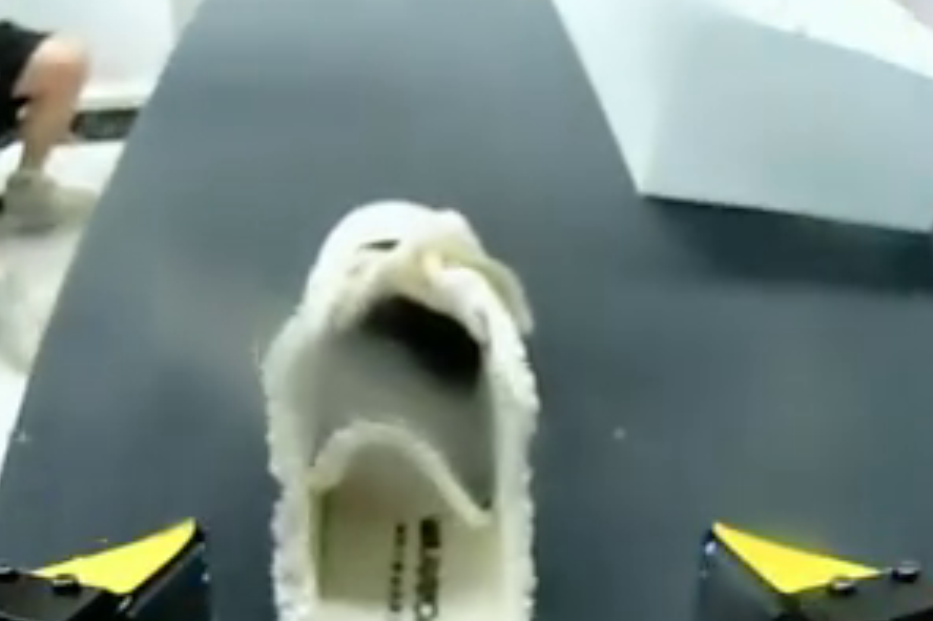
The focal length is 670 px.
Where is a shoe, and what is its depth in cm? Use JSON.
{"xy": [401, 505], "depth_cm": 24.7}
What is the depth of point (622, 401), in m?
0.321
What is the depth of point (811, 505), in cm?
28.6
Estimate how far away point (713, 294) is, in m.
0.385
